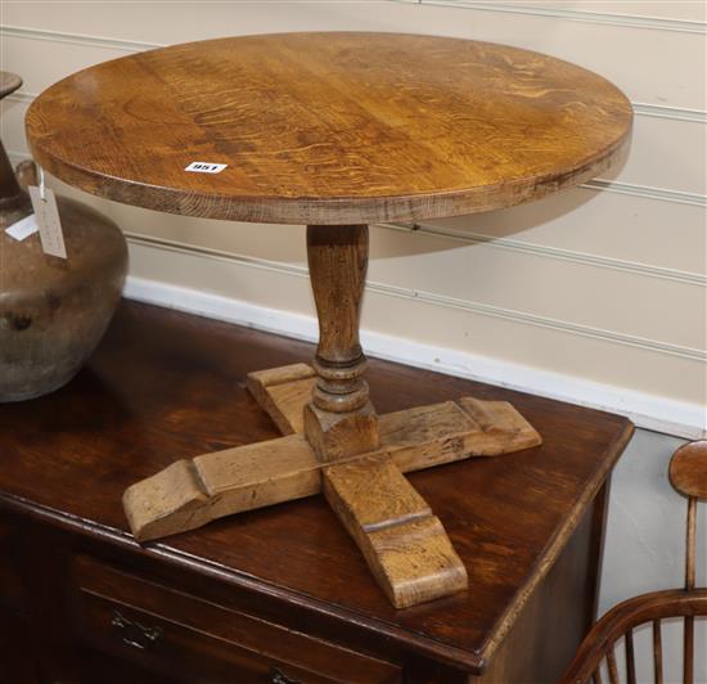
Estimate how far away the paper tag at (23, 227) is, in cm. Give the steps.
Edge pixels: (6, 233), (35, 216)
True size ~ 4.8 cm
Size in the image = sqrt((35 - 6)**2 + (233 - 216)**2) = 34 px
Focal length ~ 1060 px
Depth = focal length * true size / size in the image = 1060 * 4.8 / 34 = 149.6 cm
